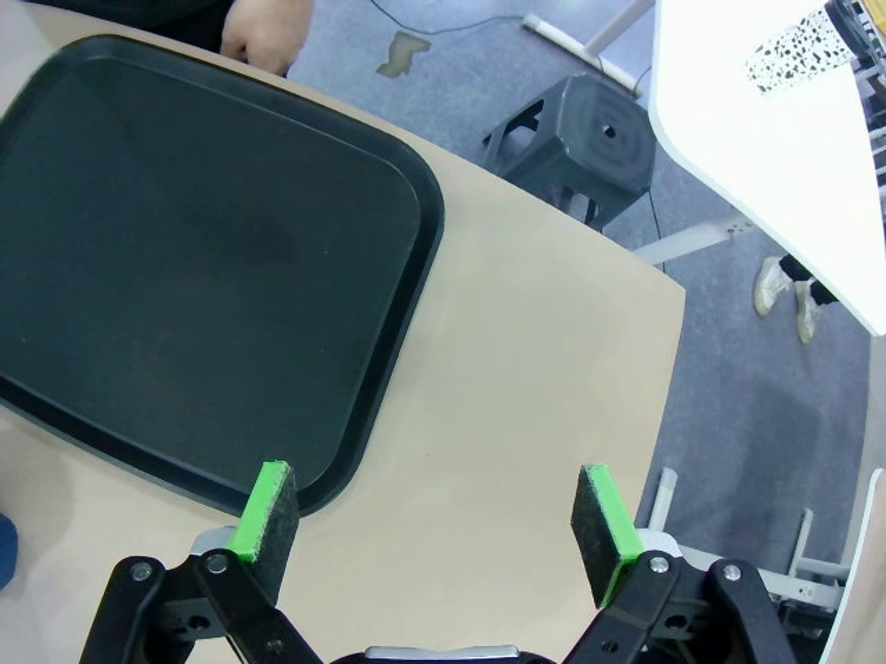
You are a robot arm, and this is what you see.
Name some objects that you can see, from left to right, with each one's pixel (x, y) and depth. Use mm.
- black serving tray: [209, 274]; 293 mm
- white table: [537, 347]; 367 mm
- gray plastic stool: [593, 140]; 976 mm
- white shoe: [771, 281]; 1663 mm
- white table: [798, 162]; 541 mm
- white shoe: [809, 310]; 1731 mm

